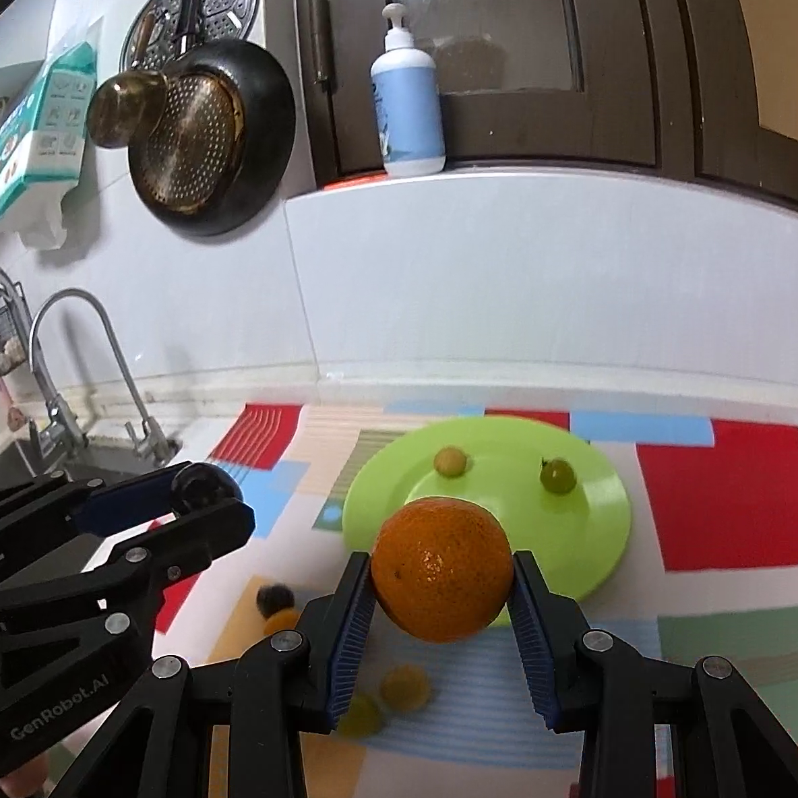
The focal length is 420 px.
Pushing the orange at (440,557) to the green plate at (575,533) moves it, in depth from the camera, farther
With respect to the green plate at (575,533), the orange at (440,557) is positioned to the left in the frame.
